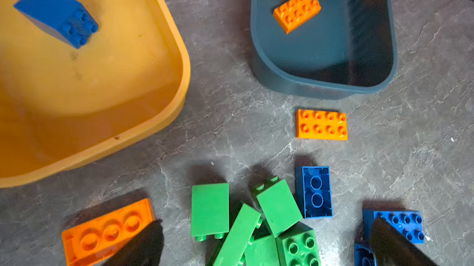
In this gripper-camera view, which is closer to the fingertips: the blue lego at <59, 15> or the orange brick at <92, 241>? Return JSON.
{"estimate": "orange brick"}

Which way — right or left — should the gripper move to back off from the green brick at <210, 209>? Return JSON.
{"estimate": "right"}

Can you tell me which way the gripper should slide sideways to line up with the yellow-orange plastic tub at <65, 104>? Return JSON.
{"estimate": "left"}

